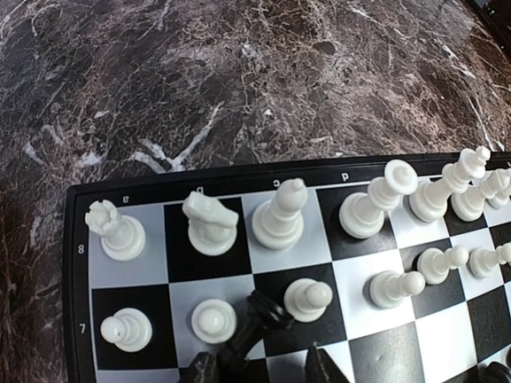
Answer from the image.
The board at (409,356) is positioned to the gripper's right.
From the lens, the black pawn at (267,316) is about 3.6 inches away.
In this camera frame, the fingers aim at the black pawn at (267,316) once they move up.
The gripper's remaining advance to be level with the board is 0.2 inches.
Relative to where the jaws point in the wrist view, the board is 0.4 inches down.
